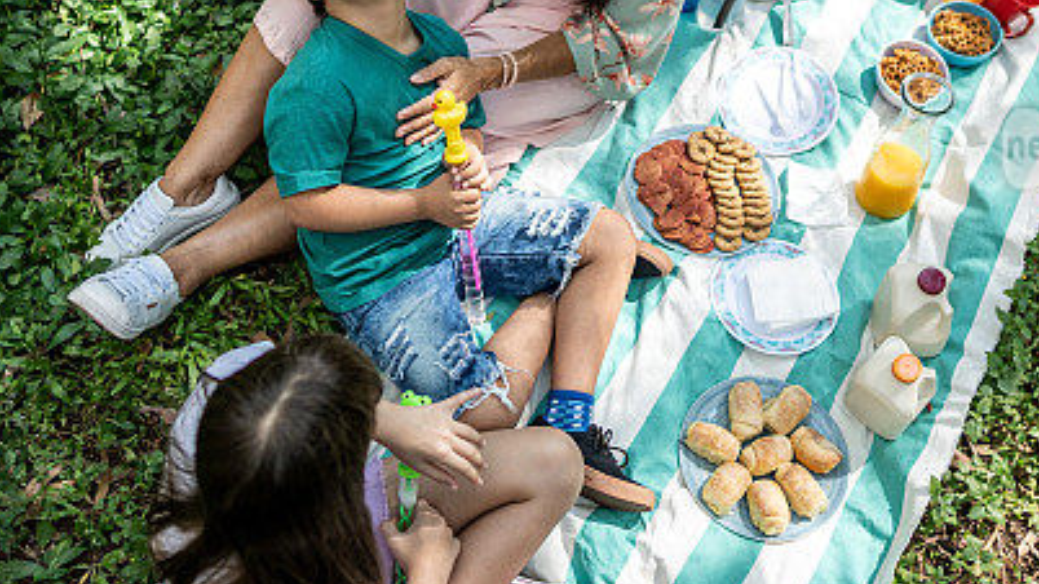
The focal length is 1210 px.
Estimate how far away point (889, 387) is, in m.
3.643
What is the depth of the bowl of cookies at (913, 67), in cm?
433.0
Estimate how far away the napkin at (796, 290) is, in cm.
387.5
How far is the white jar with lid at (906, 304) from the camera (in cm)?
377.3
